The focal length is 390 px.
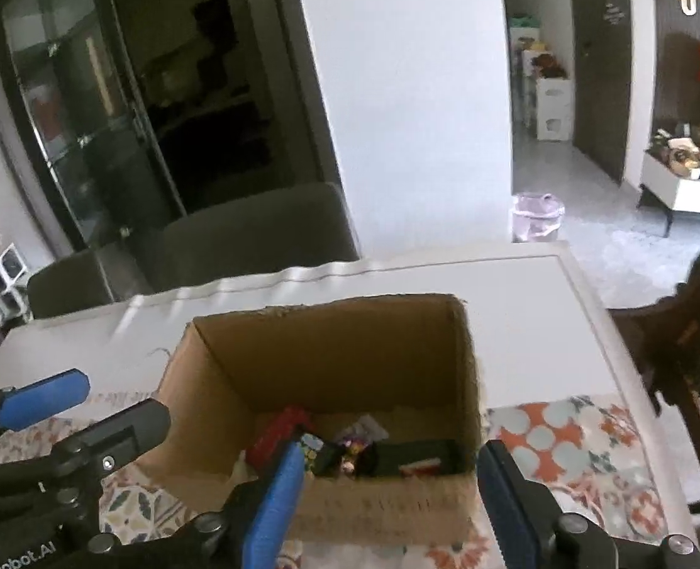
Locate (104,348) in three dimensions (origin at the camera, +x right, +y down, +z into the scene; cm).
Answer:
(-45.7, 9.8, 60.7)

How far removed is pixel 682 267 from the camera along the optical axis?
4.685ft

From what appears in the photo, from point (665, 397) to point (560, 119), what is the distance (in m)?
3.185

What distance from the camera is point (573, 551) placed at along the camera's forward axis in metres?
0.059

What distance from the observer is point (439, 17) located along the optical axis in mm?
955

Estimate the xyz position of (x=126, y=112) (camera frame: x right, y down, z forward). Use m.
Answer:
(-0.923, -0.732, 1.290)

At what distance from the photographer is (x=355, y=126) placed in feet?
3.974

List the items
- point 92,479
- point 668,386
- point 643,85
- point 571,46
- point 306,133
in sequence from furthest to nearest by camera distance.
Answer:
point 571,46 > point 643,85 > point 306,133 > point 668,386 > point 92,479

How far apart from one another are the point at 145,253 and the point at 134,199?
0.957 ft

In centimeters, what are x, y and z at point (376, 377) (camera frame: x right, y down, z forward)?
(2.3, 8.3, 34.0)

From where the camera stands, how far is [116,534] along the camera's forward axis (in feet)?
1.038

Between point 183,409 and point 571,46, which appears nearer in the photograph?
point 183,409

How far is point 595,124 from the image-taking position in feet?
7.812

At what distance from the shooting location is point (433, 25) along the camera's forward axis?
0.974 meters

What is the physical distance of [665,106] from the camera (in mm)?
1507

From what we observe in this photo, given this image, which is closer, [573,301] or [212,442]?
[212,442]

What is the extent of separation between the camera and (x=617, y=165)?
217.2cm

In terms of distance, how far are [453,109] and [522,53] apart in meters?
2.600

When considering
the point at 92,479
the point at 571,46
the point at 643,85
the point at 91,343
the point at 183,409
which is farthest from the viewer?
the point at 571,46

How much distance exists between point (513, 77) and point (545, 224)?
8.407 feet

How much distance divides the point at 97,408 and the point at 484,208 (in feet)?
4.355

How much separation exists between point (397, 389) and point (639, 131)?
2469 mm

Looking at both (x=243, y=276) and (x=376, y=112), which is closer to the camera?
(x=243, y=276)
